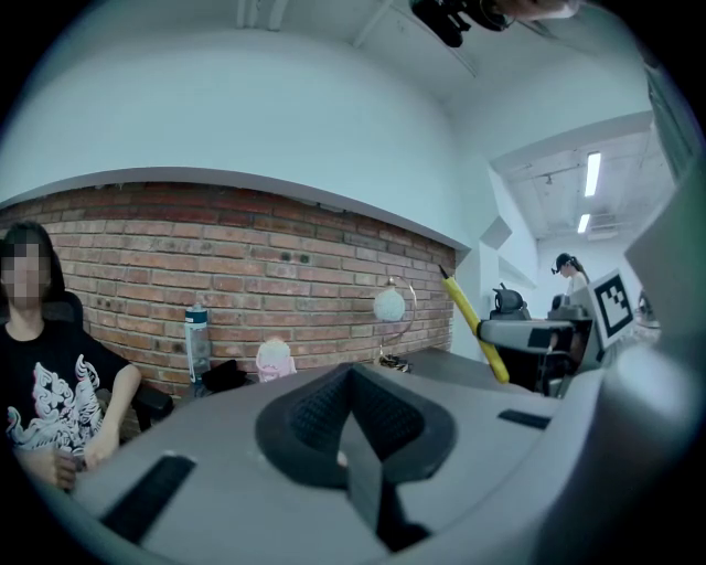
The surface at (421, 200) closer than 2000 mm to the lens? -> Yep
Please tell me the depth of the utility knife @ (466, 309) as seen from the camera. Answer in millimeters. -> It's 174 mm away.
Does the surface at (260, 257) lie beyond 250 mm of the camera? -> Yep
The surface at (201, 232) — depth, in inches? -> Its depth is about 17.7 in.
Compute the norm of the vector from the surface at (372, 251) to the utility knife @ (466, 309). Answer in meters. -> Just about 0.629 m.
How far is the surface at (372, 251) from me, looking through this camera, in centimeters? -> Depth: 77.5 cm.
